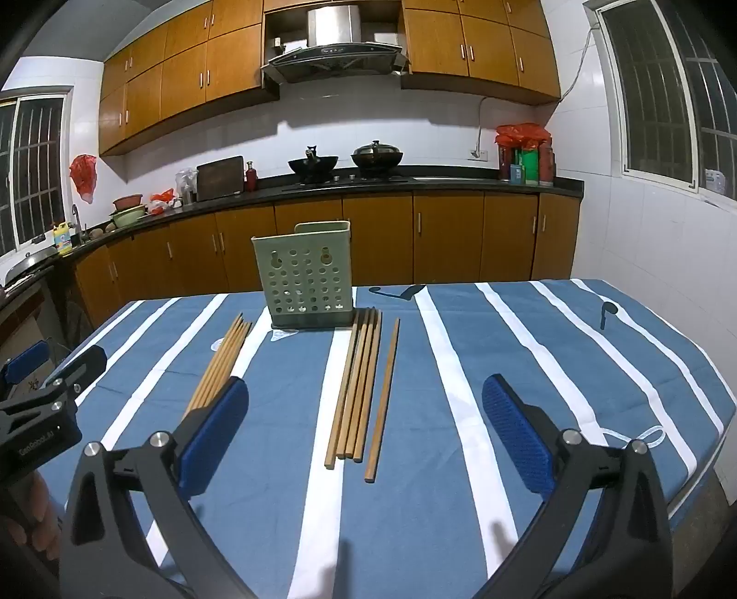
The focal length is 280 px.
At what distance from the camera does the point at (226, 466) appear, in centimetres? 20.2
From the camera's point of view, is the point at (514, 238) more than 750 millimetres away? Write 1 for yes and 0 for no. 1
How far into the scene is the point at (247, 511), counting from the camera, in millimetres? 163
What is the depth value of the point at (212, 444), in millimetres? 72
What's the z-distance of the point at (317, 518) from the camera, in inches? 6.5
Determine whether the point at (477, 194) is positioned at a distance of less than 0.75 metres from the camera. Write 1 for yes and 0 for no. 0
